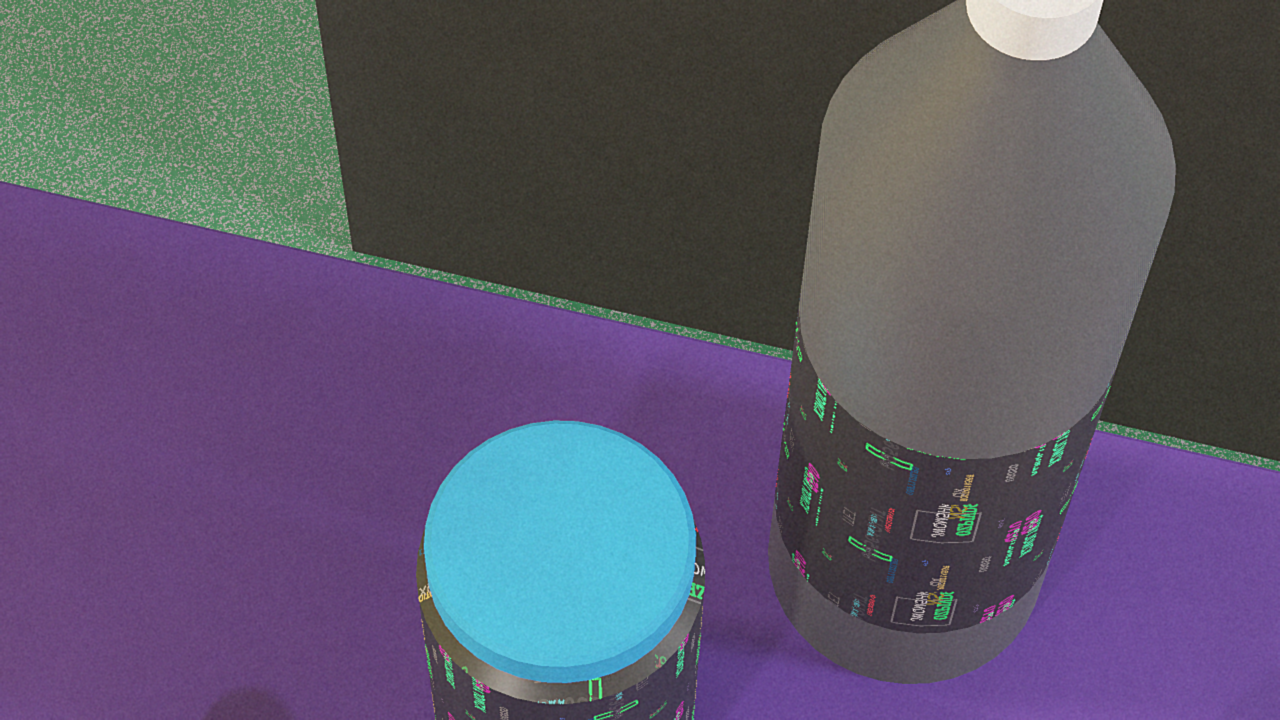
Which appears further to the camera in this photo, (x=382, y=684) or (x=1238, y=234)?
(x=1238, y=234)

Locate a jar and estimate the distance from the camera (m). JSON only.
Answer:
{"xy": [561, 581], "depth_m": 0.729}

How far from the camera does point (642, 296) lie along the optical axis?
63.42 inches

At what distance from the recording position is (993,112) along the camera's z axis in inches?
24.73

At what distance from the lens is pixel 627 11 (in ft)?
4.497

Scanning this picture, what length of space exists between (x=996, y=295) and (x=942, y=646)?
0.682ft

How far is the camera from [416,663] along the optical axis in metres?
0.860

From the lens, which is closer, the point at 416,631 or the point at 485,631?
the point at 485,631

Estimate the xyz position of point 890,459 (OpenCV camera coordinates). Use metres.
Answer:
(0.067, 0.027, 0.734)

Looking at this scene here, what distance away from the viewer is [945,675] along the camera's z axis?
85.6 centimetres

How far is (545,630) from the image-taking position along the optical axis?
722 millimetres

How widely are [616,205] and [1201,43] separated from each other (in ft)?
1.240

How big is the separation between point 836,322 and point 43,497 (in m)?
0.310

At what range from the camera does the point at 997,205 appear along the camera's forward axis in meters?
0.640

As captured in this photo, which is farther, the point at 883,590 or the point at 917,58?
the point at 883,590

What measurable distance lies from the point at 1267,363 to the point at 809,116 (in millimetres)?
301

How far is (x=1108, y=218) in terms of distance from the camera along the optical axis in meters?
0.650

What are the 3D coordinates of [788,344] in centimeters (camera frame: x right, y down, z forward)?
(8.8, -0.9, 161.6)
